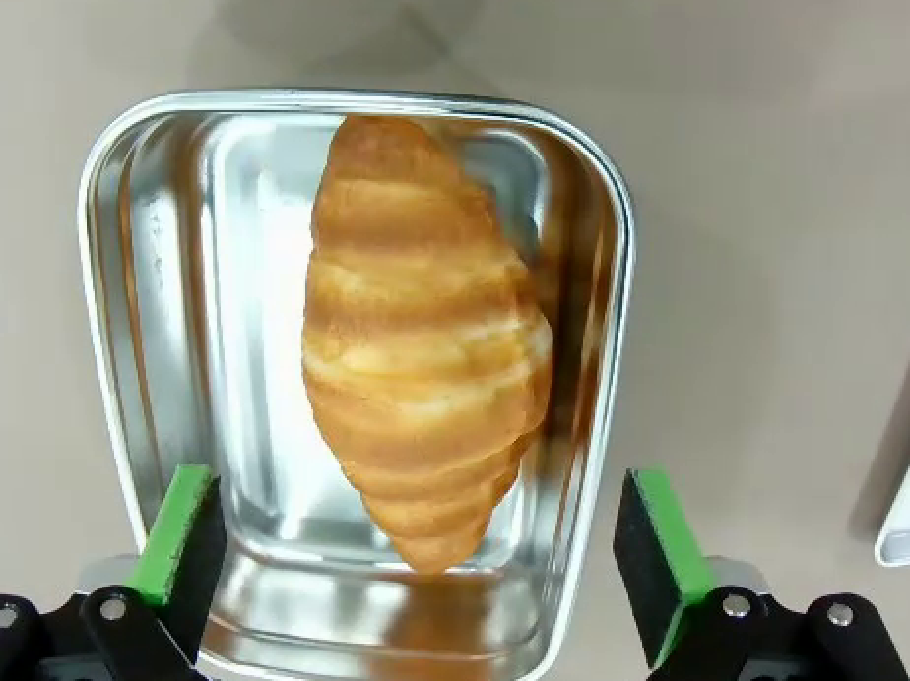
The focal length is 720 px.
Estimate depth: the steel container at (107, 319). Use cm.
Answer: 16.6cm
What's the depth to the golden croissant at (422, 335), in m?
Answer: 0.174m
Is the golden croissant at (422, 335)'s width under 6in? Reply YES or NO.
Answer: YES
